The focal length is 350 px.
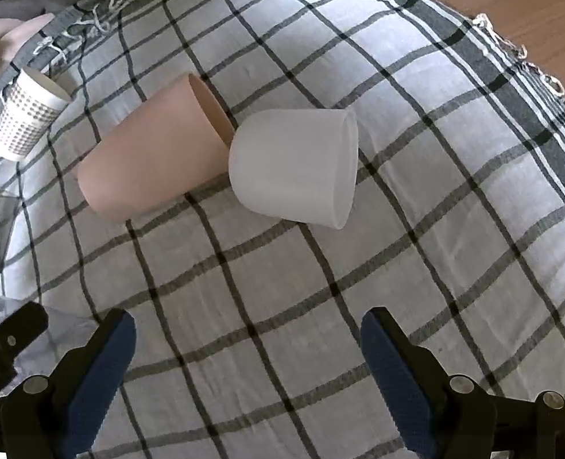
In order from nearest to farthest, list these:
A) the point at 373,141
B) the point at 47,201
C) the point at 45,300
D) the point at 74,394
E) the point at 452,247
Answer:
the point at 74,394 → the point at 452,247 → the point at 373,141 → the point at 45,300 → the point at 47,201

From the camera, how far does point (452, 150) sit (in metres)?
0.222

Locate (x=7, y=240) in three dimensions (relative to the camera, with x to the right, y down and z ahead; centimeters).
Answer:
(-29.6, 1.5, 30.0)

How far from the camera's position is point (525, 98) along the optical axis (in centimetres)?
21.6

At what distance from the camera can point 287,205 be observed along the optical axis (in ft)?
0.641

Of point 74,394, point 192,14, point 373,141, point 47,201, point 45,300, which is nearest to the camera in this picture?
point 74,394

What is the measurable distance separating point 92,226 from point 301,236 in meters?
0.181

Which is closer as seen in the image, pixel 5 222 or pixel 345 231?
pixel 345 231

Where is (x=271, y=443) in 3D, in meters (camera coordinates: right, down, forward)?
(-0.004, 0.136, 0.197)

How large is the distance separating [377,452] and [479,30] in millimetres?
322

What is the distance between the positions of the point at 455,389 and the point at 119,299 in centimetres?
24.3

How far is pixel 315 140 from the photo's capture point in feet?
0.583

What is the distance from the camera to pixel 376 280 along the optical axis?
21.3 cm

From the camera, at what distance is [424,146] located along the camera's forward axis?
0.228 meters

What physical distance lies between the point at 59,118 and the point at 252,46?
0.763 ft

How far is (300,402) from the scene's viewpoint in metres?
0.202

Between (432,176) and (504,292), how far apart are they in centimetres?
9.0

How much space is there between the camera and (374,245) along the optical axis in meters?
0.219

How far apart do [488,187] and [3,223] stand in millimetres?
459

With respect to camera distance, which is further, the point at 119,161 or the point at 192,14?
the point at 192,14

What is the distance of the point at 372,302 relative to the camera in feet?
0.687

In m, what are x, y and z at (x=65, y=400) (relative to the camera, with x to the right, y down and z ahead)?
(-0.050, 0.041, 0.065)

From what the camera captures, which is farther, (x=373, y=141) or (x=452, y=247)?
(x=373, y=141)
